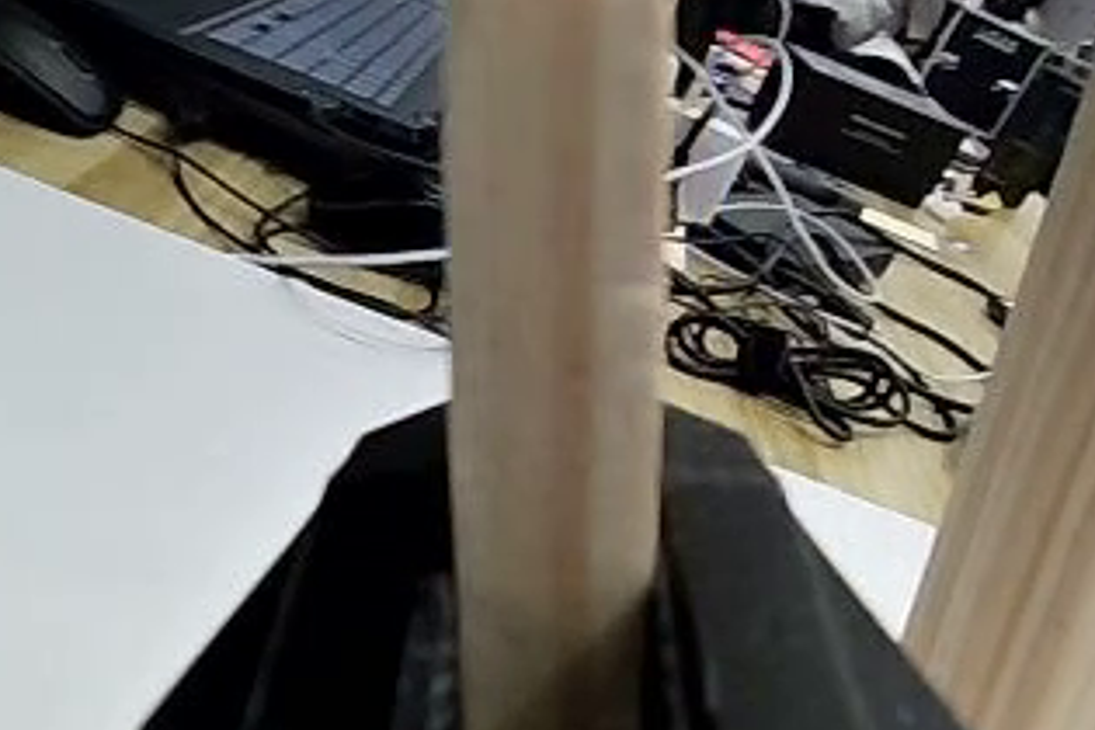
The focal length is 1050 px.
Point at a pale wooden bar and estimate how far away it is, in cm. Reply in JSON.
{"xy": [557, 203], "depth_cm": 6.2}
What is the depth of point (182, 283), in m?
0.409
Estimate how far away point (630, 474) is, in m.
0.065
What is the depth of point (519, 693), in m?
0.069
